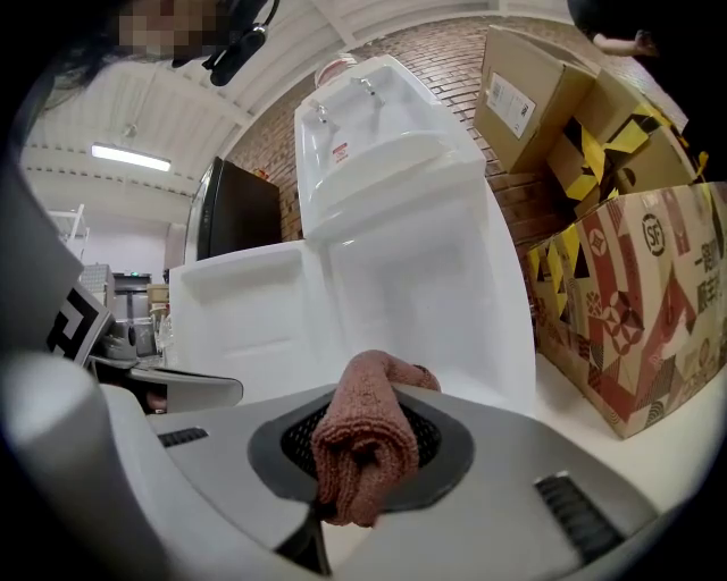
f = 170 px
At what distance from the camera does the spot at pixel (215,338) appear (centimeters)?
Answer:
25.6 cm
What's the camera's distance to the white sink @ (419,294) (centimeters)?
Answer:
39.6 cm
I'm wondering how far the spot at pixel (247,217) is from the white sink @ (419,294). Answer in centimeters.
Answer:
80.1 cm
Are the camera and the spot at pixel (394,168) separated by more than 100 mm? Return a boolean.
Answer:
true
